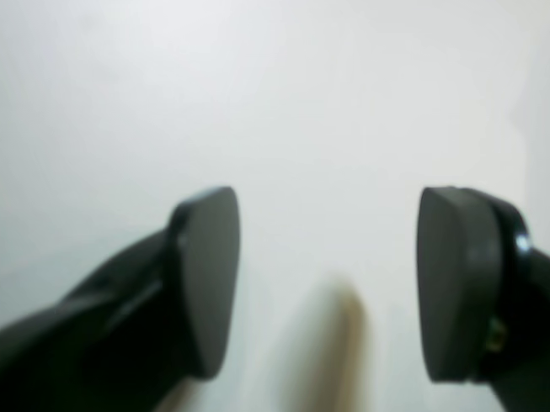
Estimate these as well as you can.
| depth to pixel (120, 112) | 5.4 in |
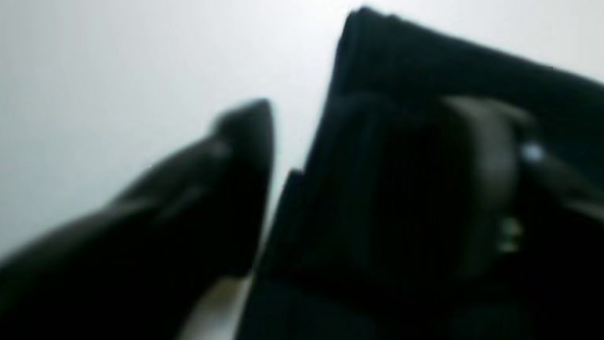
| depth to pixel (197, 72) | 6.2 in |
